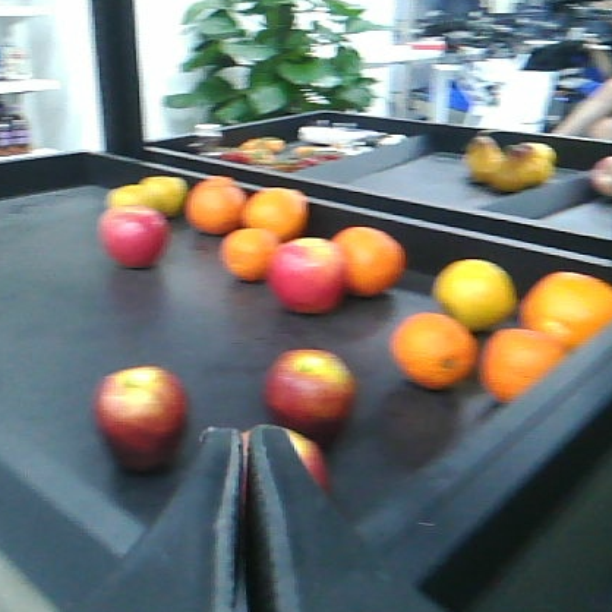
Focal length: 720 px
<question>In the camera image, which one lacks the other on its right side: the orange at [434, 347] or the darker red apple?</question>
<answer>the orange</answer>
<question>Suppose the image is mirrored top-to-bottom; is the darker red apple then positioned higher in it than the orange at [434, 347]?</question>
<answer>no</answer>
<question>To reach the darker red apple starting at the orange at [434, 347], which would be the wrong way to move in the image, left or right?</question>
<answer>right</answer>
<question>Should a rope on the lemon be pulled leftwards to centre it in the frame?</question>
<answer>yes</answer>
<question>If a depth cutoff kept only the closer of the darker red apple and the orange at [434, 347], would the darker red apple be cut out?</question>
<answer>yes</answer>
